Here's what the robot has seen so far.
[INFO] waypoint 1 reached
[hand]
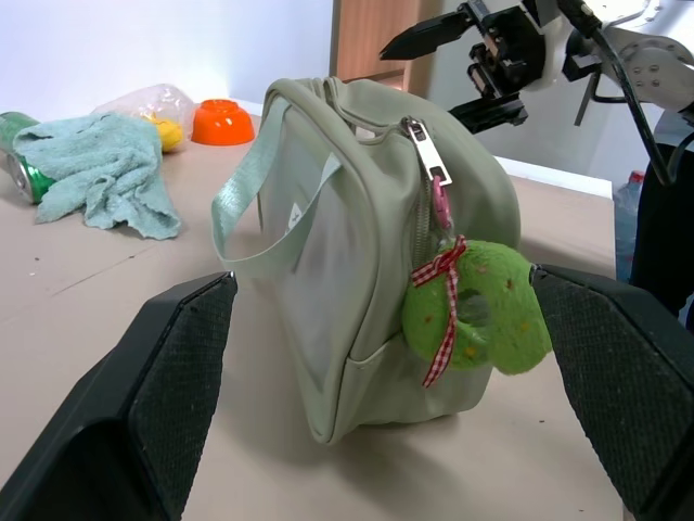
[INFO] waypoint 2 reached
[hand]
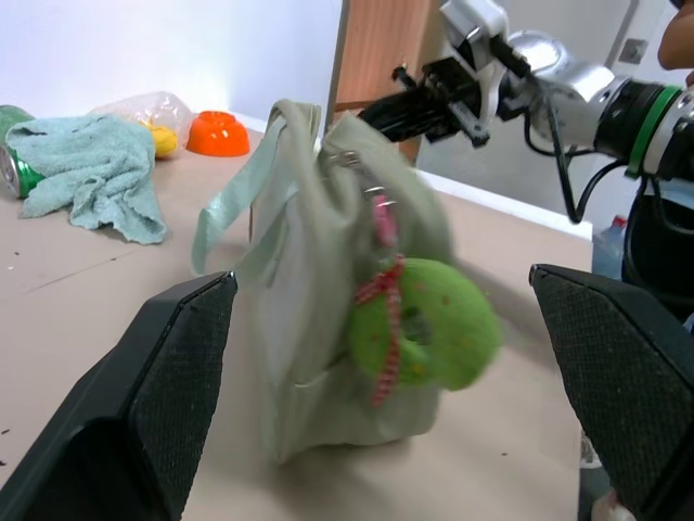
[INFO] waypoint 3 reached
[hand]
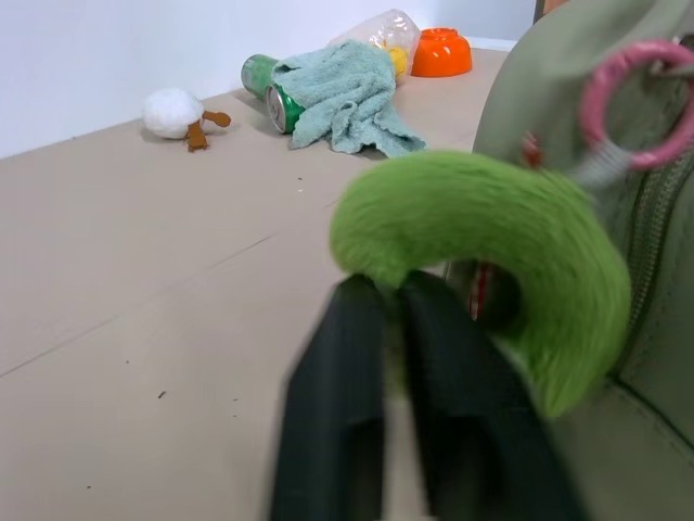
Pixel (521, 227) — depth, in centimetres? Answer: approximately 8.0 centimeters
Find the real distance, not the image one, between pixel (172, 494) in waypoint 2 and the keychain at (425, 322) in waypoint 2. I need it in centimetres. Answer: approximately 11.9 centimeters
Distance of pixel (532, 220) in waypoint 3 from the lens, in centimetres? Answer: approximately 7.8 centimeters
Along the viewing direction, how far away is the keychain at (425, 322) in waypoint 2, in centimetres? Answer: approximately 17.0 centimeters
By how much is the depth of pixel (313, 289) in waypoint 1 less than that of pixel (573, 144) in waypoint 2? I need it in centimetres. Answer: 14.8 centimeters
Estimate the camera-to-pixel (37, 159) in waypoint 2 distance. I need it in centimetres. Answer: approximately 41.5 centimeters
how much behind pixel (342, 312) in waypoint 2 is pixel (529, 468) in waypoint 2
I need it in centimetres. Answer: approximately 7.4 centimeters
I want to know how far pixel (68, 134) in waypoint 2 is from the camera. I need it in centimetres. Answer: approximately 45.2 centimeters
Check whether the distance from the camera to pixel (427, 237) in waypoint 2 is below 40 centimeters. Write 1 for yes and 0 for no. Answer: 1
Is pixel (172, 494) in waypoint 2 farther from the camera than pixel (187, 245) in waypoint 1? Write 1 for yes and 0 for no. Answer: 0
